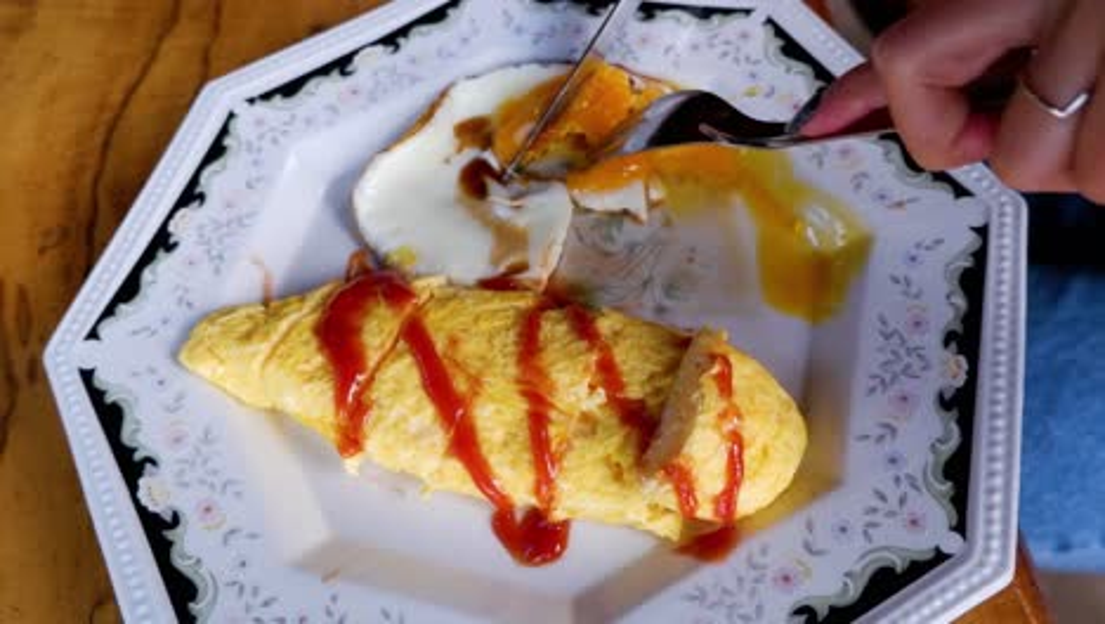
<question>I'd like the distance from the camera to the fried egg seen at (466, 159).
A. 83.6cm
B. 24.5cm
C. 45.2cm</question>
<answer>C</answer>
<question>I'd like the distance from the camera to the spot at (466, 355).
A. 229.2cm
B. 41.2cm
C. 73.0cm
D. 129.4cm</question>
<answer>B</answer>
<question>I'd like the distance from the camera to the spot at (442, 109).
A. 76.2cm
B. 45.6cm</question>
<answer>B</answer>
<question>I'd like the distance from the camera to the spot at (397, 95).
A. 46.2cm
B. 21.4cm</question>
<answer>A</answer>
